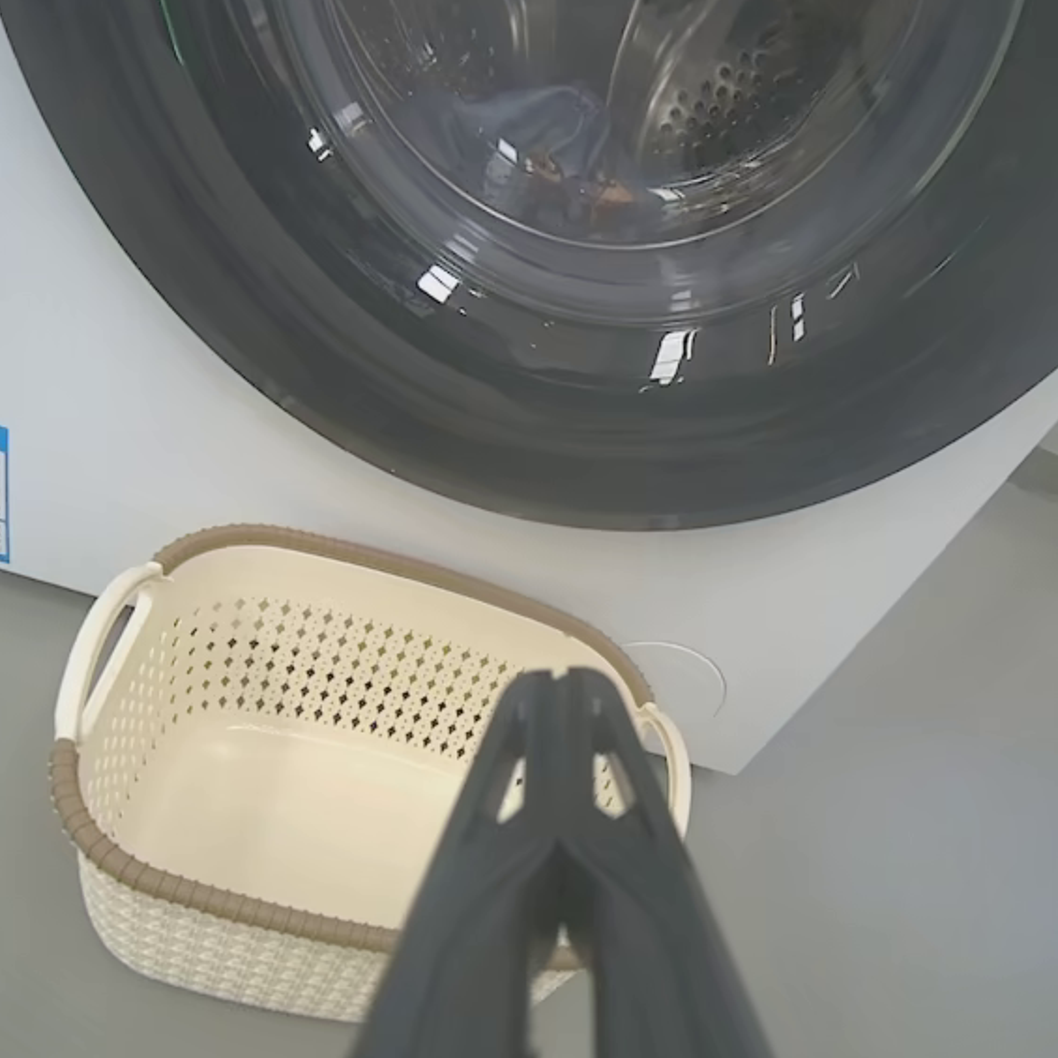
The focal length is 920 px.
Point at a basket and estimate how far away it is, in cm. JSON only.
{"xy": [270, 761], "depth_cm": 54.4}
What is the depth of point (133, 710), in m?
0.462
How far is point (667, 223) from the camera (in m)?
0.429
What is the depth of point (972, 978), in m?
0.640
